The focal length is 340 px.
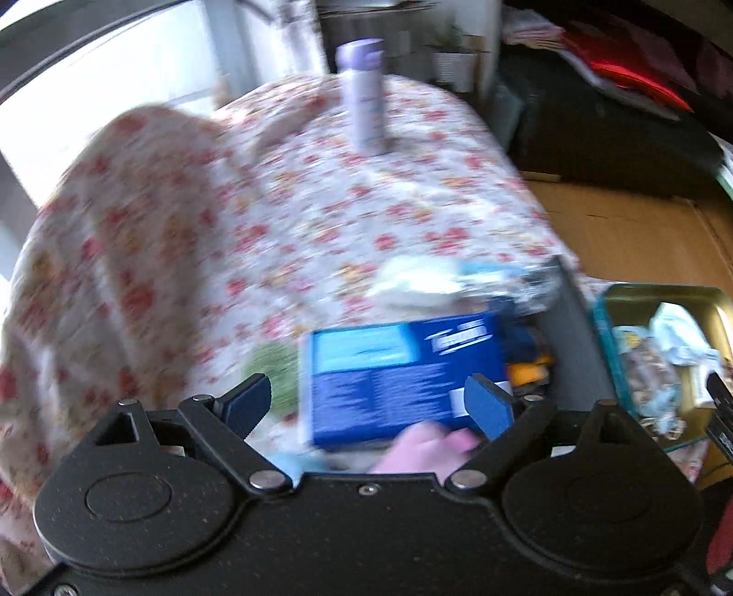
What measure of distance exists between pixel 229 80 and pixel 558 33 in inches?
49.62

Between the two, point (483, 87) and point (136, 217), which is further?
point (483, 87)

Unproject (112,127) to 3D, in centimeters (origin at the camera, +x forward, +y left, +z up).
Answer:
(29.1, 31.5, 21.1)

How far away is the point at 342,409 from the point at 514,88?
41.77 inches

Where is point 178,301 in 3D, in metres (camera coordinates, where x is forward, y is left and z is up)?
(0.354, 0.221, -0.003)

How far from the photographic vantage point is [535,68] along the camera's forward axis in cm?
82.8

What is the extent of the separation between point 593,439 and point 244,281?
1.241 feet

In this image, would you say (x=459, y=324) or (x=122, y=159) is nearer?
(x=459, y=324)

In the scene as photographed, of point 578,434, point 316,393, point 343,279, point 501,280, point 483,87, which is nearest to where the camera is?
point 578,434

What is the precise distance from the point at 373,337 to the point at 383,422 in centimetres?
6.7

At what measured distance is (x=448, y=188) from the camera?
1.455 ft

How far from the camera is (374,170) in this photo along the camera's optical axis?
47.1 cm

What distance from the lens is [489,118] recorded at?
1025mm

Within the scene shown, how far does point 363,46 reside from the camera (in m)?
0.356

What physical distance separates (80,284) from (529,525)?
34.5 cm

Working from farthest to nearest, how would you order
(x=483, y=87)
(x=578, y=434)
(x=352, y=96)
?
1. (x=483, y=87)
2. (x=352, y=96)
3. (x=578, y=434)

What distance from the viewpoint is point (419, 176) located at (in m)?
0.461

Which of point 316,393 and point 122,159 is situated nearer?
point 316,393

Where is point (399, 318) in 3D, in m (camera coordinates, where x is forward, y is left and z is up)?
(0.335, -0.029, -0.019)

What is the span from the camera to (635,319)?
0.325m

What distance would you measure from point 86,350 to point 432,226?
15.47 inches

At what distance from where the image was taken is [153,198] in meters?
0.329

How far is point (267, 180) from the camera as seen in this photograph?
19.24 inches
